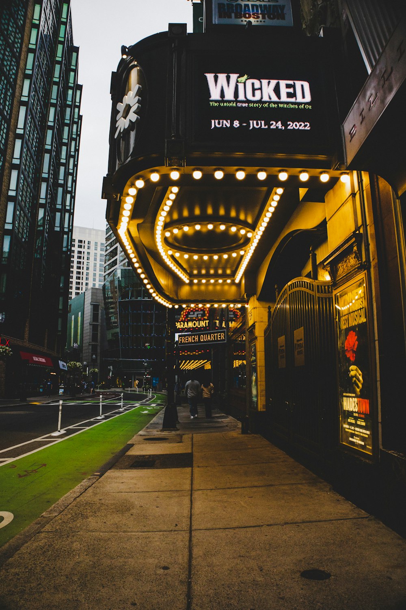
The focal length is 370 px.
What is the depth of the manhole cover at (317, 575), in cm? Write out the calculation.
Edge pixels: (300, 572), (331, 576)
Actual size ≈ 24.9 cm
Size in pixels = √((331 - 300)² + (576 - 572)²) = 31 px
Distance from the camera = focal length · actual size / size in pixels = 370 · 24.9 / 31 = 297.2 cm
